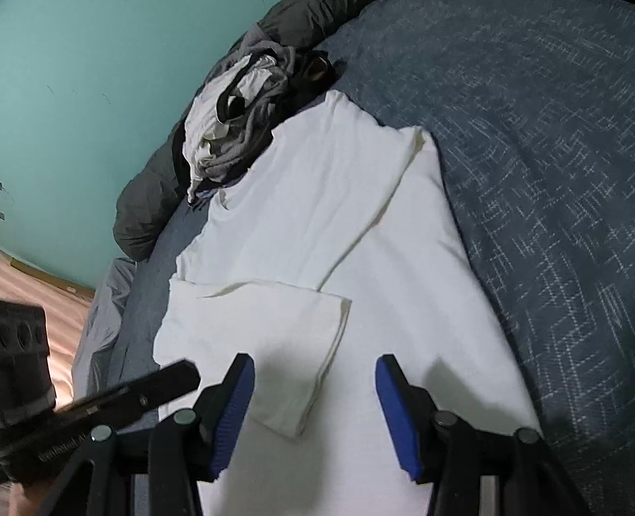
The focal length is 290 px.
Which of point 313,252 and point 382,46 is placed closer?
point 313,252

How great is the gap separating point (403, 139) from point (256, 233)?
0.20 meters

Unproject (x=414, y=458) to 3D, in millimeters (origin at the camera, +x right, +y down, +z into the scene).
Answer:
(26, 52, 61)

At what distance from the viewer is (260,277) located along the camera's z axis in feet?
0.95

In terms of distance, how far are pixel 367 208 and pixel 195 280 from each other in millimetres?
341

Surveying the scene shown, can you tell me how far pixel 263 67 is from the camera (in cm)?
54.1

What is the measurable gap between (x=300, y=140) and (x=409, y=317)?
0.31 m

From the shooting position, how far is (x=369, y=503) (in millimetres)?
108

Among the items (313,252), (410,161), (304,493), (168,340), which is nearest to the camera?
(304,493)

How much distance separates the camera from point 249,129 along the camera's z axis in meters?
0.52

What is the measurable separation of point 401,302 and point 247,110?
1.777ft

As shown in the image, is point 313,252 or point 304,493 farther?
point 313,252

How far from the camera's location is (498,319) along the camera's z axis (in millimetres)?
115

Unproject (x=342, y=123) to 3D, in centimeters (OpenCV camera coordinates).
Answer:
(2.7, -15.1, 30.5)

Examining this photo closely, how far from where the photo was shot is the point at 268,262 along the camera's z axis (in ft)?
0.95

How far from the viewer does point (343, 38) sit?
1.734 ft

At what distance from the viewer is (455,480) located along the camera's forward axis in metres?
0.05

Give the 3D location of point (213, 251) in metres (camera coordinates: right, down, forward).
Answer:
(-0.162, -0.012, 0.441)

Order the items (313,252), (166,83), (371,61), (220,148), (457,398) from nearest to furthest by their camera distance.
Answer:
(457,398) → (313,252) → (371,61) → (220,148) → (166,83)

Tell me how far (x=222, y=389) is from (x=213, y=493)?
8.44 inches

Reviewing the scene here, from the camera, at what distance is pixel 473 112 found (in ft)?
0.59

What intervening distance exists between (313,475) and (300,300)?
130mm
